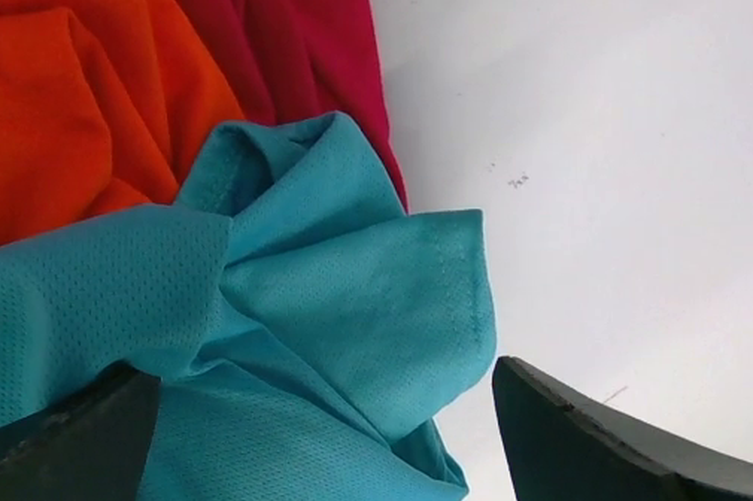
How far is it, along the gripper's heading, from the fingertips to the pinched teal cloth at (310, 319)?

about 1.7 cm

How far do the fingertips need to slide left or right to match up with the pinched teal cloth?

left: 0.3 cm

